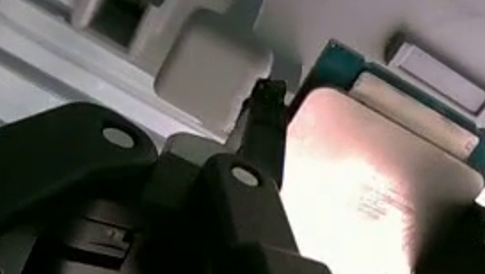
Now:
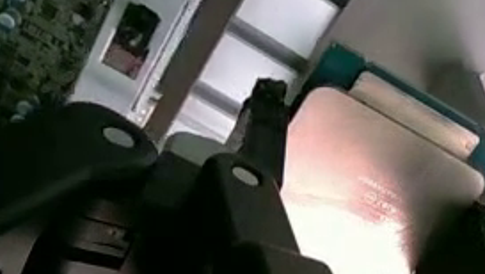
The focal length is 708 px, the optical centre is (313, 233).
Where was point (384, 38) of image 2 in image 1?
out of view
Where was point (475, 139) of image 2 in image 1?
moved
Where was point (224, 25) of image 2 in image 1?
out of view
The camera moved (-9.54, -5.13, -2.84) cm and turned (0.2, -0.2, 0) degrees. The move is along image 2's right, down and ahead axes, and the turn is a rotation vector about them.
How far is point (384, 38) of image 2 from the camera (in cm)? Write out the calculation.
Match in image 1: out of view, so can't triangulate
Depth ≈ 34.8 cm
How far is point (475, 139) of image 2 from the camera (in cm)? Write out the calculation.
Match in image 1: it moved, so can't triangulate
Depth ≈ 14.0 cm
